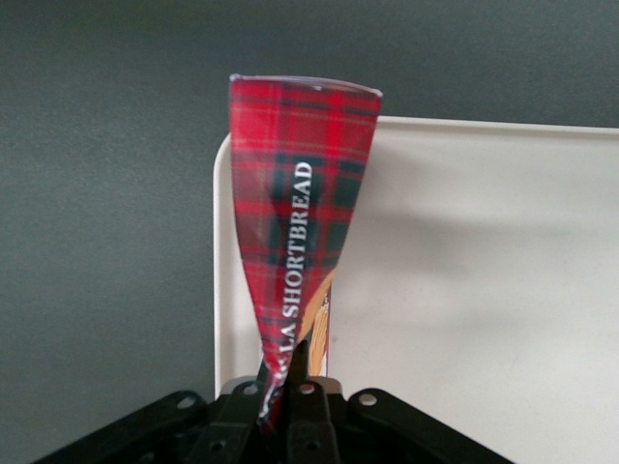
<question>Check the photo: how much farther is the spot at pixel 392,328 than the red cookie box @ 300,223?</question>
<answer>0.127 m.</answer>
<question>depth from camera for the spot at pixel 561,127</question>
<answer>0.217 m.</answer>
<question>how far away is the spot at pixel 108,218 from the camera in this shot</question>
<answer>0.207 m.</answer>
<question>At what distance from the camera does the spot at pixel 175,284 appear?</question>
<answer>0.215 m.</answer>
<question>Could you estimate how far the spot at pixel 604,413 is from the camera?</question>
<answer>0.247 m.</answer>
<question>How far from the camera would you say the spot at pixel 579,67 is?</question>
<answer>0.215 m.</answer>
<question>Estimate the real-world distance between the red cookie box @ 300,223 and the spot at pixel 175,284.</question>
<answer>0.141 m.</answer>
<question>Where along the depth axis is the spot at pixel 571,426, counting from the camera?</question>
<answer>0.247 m.</answer>
